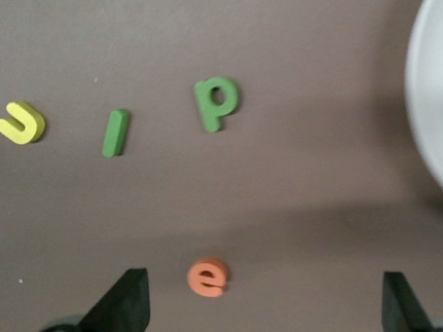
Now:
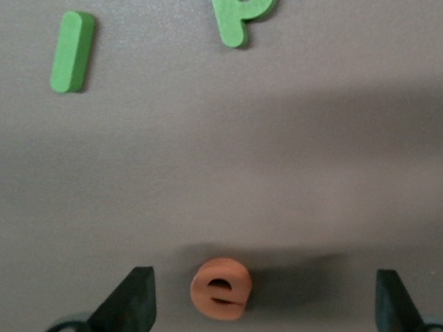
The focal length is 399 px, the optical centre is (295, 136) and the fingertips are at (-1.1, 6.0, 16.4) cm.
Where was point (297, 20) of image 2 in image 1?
[251, 115]
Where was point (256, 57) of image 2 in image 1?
[227, 136]
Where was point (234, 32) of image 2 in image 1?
[212, 124]
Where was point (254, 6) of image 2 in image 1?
[224, 109]
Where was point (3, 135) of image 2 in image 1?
[71, 181]
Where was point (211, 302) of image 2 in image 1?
[201, 285]
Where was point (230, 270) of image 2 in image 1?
[213, 265]
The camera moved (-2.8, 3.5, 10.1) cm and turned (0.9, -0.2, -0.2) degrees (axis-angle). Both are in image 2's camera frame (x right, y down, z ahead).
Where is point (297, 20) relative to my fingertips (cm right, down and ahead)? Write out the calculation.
Same point in image 1: (251, 115)
Lens distortion: small
Without the rotation = (251, 115) rotated by (-0.9, 0.2, 0.2) degrees = (253, 121)
Parallax in y = 121 - 20 = 101 px
Pixels from centre = 121 - 136 = -15 px
Depth = (focal length × move down - pixels from centre × move ahead) / parallax = (399 × 3.5 - (-15) × 10.1) / 101 = (1396.5 - (-151.5)) / 101 = 1548 / 101 = 15.3 cm
Right of the camera = (x - centre x) × depth / focal length = (297 - 295) × 15.3 / 399 = 0.1 cm
Down from the camera = (y - centre y) × depth / focal length = (20 - 136) × 15.3 / 399 = -4.4 cm
From the fingertips = (right, down, depth) - fingertips = (0.1, -4.4, 15.3) - (-1.1, 6.0, 16.4) = (1.2, -10.4, -1.1) cm
If I closed now, would that point be between the fingertips? no
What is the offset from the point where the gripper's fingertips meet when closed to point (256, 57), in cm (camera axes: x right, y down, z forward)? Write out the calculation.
Same point in image 1: (227, 136)
Lens distortion: small
Without the rotation = (227, 136) rotated by (-0.9, 0.2, 0.2) degrees = (228, 142)
Parallax in y = 142 - 57 = 85 px
Pixels from centre = 142 - 136 = 6 px
Depth = (focal length × move down - pixels from centre × move ahead) / parallax = (399 × 3.5 - 6 × 10.1) / 85 = (1396.5 - 60.6) / 85 = 1335.9 / 85 = 15.7 cm
Right of the camera = (x - centre x) × depth / focal length = (256 - 295) × 15.7 / 399 = -1.5 cm
Down from the camera = (y - centre y) × depth / focal length = (57 - 136) × 15.7 / 399 = -3.1 cm
From the fingertips = (right, down, depth) - fingertips = (-1.5, -3.1, 15.7) - (-1.1, 6.0, 16.4) = (-0.4, -9.1, -0.7) cm
If I closed now, would that point be between the fingertips? no
